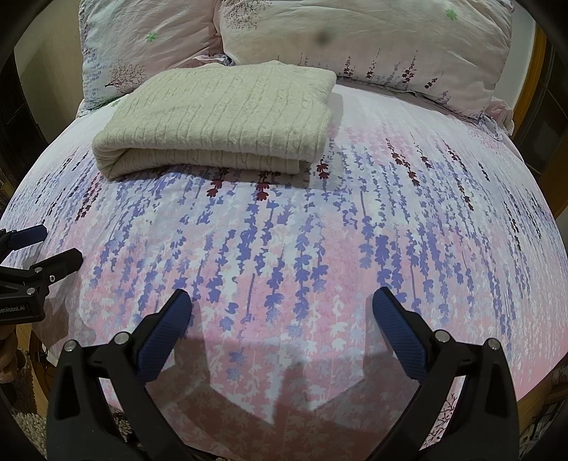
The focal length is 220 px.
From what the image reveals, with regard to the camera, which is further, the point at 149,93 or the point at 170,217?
the point at 149,93

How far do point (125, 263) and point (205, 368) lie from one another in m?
0.08

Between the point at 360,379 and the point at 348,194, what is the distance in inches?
4.71

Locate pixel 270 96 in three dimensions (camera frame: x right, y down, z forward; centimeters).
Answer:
(-0.9, -10.6, 14.7)

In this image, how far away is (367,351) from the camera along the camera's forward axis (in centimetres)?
9.1

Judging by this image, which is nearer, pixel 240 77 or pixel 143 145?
pixel 143 145

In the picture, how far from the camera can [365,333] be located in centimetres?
9.7

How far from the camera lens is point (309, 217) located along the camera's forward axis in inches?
5.40

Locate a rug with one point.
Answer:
(32, 426)

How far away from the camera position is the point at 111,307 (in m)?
0.09

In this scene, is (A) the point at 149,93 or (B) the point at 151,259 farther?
(A) the point at 149,93

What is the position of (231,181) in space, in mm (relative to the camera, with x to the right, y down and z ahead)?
(-37, -37, 153)

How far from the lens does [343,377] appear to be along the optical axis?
0.277 feet

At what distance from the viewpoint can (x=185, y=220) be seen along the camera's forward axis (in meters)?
0.13

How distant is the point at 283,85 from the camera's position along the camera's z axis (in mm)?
157

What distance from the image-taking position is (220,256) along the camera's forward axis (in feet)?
0.39

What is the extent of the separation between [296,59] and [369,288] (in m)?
0.34

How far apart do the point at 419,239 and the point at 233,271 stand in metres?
0.12
